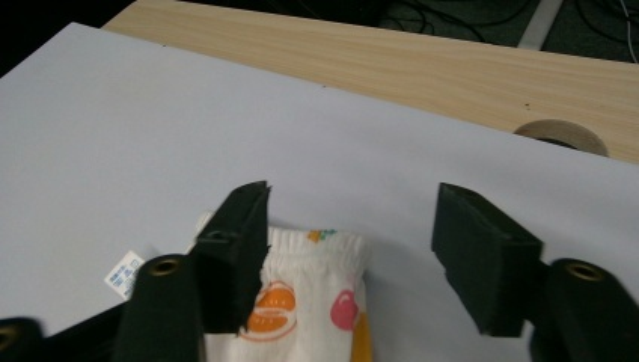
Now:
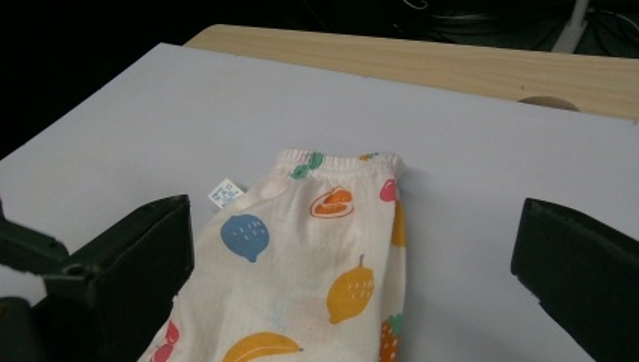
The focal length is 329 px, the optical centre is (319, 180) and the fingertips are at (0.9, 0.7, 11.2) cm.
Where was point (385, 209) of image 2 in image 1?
[337, 343]
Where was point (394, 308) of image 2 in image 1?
out of view
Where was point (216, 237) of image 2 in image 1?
out of view
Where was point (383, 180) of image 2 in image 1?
[338, 287]
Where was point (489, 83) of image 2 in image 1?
[483, 97]
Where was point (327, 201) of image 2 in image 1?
[262, 303]
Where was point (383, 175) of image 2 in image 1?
[338, 278]
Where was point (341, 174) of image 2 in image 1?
[282, 259]
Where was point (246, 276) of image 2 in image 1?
out of view
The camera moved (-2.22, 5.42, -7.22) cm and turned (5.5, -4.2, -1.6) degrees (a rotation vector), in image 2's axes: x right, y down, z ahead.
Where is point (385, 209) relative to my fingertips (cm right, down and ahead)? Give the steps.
In image 1: (337, 343)
Lens distortion: small
Corrected for the turn = (337, 343) rotated by (-5.5, 4.2, 1.6) degrees = (358, 386)
Shift in y = 386 − 209 = 177 px
Pixels from centre = 386 − 180 = 206 px
Depth = (focal length × move down − pixels from centre × move ahead) ÷ shift = (329 × 5.42 − 206 × (-7.22)) ÷ 177 = (1783.18 − (-1487.32)) ÷ 177 = 3270.5 ÷ 177 = 18.5 cm
Right of the camera = (x − centre x) × depth ÷ focal length = (385 − 319) × 18.5 ÷ 329 = 3.7 cm
Down from the camera = (y − centre y) × depth ÷ focal length = (209 − 180) × 18.5 ÷ 329 = 1.6 cm
From the fingertips = (right, down, depth) − fingertips = (3.7, 1.6, 18.5) − (0.9, 0.7, 11.2) = (2.8, 0.9, 7.3) cm
Would closing now pinch that exact spot? no
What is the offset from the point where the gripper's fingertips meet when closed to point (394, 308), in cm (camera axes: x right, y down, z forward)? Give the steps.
In image 1: out of view, so can't triangulate
Estimated depth ≈ 16.7 cm
Right of the camera = (x − centre x) × depth ÷ focal length = (394 − 319) × 16.7 ÷ 329 = 3.8 cm
Down from the camera = (y − centre y) × depth ÷ focal length = (308 − 180) × 16.7 ÷ 329 = 6.5 cm
From the fingertips = (right, down, depth) − fingertips = (3.8, 6.5, 16.7) − (0.9, 0.7, 11.2) = (2.9, 5.8, 5.5) cm
Would closing now pinch that exact spot? no
